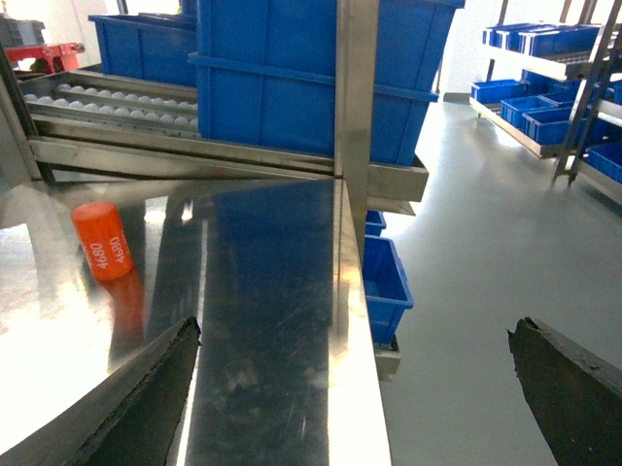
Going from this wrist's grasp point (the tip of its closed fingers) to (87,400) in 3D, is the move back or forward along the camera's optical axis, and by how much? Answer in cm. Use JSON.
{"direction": "back", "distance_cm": 3.4}

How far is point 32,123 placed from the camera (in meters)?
0.72

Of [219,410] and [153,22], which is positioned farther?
[153,22]

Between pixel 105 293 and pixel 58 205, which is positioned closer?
pixel 105 293

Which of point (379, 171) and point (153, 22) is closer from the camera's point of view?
point (379, 171)

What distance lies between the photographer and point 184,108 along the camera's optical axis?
106.3cm

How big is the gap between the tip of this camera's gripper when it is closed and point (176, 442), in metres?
0.25

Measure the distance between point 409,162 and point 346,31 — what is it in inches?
11.90

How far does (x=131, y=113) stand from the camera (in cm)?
95.8

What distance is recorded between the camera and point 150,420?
0.08 meters

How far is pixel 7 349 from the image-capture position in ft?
1.19

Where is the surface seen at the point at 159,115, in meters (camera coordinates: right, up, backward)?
(-0.421, 0.335, -1.028)

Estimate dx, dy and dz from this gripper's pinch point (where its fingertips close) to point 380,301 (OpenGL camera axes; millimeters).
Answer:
(165, -147, -969)

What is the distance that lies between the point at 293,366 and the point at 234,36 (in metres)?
0.63

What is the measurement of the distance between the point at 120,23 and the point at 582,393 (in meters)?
1.36

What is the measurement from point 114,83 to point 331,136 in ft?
2.46

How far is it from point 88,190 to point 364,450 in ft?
2.15

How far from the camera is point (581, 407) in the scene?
7.9 centimetres

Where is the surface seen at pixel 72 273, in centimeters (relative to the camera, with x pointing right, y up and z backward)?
(-30.1, -4.1, -47.1)

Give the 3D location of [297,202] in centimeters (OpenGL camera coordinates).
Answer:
(-3.4, 6.4, -65.8)

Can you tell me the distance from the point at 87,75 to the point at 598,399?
1370 millimetres

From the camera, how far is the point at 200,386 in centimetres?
32.9

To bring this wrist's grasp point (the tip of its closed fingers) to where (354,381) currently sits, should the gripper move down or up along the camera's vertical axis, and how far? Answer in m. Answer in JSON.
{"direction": "down", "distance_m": 0.100}

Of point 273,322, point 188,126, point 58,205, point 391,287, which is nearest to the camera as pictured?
point 273,322

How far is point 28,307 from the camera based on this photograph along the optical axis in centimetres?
41.7

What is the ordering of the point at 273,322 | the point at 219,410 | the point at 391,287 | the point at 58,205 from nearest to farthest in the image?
the point at 219,410, the point at 273,322, the point at 58,205, the point at 391,287

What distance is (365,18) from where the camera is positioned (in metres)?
0.60
